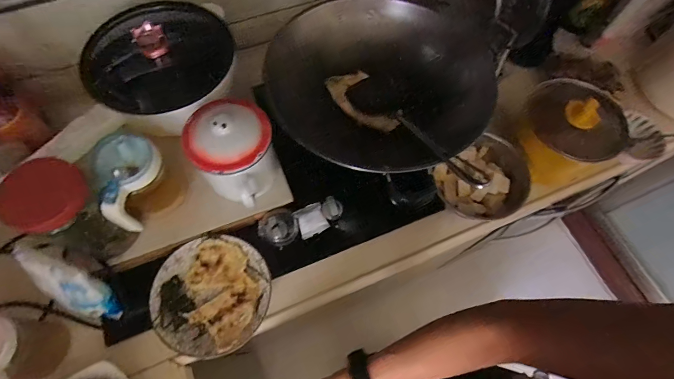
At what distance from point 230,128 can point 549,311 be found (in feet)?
1.40

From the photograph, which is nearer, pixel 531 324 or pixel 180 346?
pixel 531 324

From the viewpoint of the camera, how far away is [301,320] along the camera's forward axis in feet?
4.13

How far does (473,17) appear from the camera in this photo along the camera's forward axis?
72.1 centimetres

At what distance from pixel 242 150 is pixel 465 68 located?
1.818ft

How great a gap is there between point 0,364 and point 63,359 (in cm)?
12.5

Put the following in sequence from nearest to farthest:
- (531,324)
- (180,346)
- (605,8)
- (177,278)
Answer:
(531,324), (180,346), (177,278), (605,8)

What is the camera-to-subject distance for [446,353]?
0.40 m

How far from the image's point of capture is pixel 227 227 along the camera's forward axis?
1.929 feet

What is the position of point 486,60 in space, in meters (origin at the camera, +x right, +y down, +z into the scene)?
(0.311, -0.267, 0.737)

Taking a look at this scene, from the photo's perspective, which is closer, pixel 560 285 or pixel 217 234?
pixel 217 234

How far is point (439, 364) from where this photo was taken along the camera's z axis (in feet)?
1.29

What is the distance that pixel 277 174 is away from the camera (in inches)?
23.96

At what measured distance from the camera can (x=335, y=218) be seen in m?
0.62

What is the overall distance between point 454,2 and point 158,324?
802 millimetres

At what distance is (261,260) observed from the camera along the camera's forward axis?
576mm

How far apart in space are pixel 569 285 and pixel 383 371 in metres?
1.31

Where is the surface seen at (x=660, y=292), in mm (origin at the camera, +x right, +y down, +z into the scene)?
(1109, 352, 1218)

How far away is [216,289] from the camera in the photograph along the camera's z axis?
575mm

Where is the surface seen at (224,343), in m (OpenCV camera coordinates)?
(-0.169, 0.230, 0.531)

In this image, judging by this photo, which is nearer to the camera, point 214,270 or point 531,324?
point 531,324

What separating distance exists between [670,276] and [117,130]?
1.62m

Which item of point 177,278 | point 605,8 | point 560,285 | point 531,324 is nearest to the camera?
point 531,324
